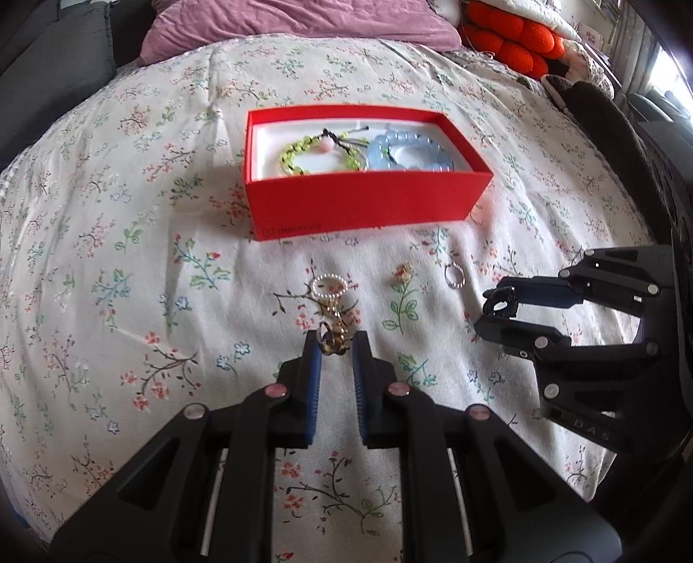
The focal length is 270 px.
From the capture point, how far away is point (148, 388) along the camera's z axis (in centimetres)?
12.4

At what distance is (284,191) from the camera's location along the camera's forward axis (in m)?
0.15

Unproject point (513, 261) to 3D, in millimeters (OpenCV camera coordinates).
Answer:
(155, -10, 195)

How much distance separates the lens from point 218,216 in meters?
0.19

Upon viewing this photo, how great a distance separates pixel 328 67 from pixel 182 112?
8.40 inches

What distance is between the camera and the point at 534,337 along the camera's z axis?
0.10 metres

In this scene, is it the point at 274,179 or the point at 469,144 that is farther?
the point at 469,144

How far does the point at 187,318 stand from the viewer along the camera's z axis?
149mm

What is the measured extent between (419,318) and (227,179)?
0.19 meters

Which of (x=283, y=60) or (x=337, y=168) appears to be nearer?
(x=337, y=168)

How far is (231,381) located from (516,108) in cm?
59.1

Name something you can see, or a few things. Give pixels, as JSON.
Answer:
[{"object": "gold ring", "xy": [331, 340]}]

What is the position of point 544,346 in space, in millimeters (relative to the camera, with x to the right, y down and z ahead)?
(98, 35, 93)

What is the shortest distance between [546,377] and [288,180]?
166 mm

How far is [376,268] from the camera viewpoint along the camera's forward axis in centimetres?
18.1

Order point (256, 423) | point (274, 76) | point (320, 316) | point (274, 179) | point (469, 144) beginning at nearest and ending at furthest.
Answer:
point (256, 423), point (274, 179), point (320, 316), point (469, 144), point (274, 76)

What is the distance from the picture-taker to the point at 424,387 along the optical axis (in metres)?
0.14

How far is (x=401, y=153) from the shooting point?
0.636 feet
